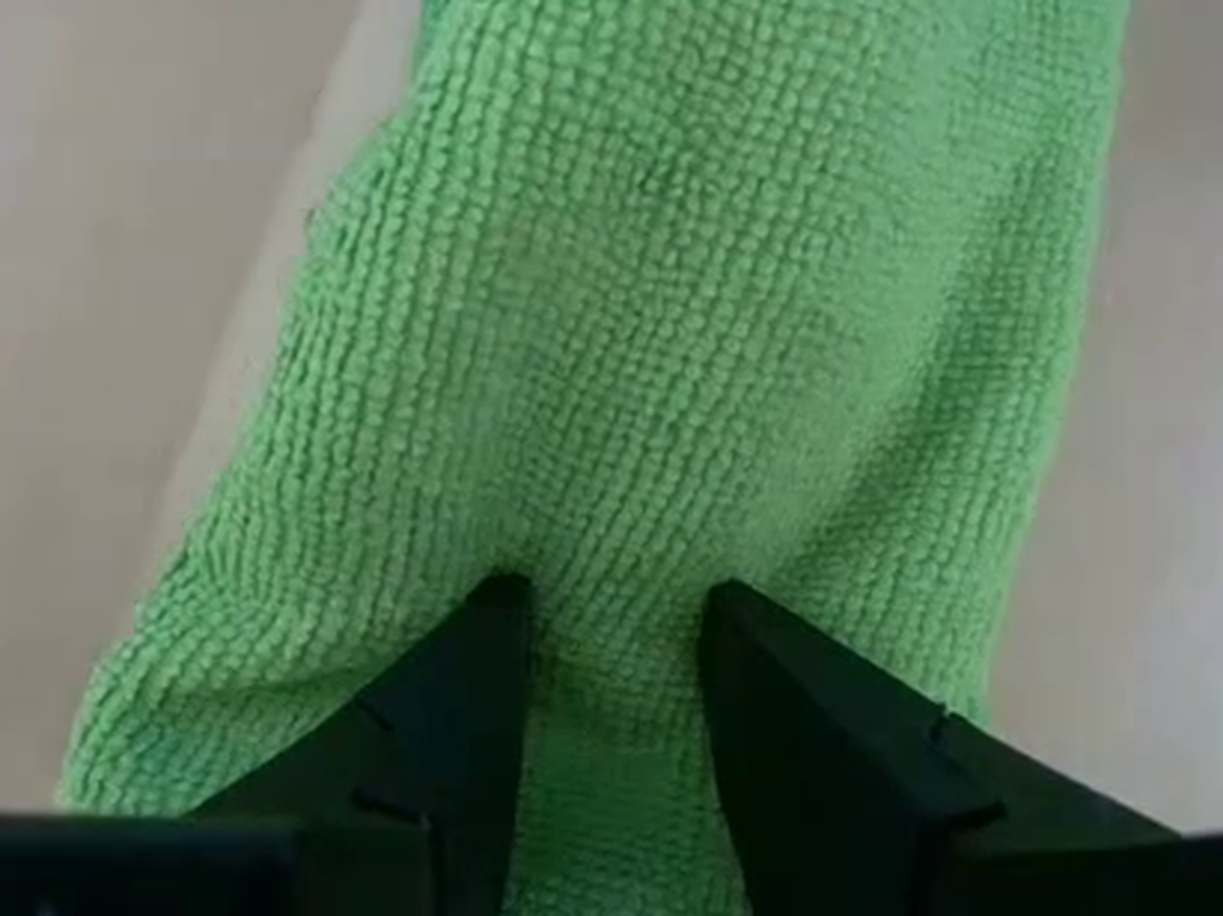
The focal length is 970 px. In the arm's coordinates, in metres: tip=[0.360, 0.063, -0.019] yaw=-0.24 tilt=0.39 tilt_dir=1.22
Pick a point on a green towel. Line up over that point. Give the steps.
Green towel: at (676, 355)
Spot straight below the gripper: (611, 634)
Error right in the picture ≈ 0.005 m
Error up in the picture ≈ 0.030 m
Picture right, in the arm's axes = (cos(yaw), sin(yaw)) = (cos(-0.24), sin(-0.24)) = (0.971, -0.238)
Picture up, in the arm's axes = (-sin(yaw), cos(yaw)) = (0.238, 0.971)
Move = error right · picture right + error up · picture up = 0.005 · (0.971, -0.238) + 0.030 · (0.238, 0.971) = (0.012, 0.028) m
Target = tip + move = (0.360, 0.063) + (0.012, 0.028) = (0.372, 0.091) m
Length of the move = √(0.012² + 0.028²) = 0.030 m
Lined up already (within 0.02 m)? 0.030 ≥ 0.02, so no
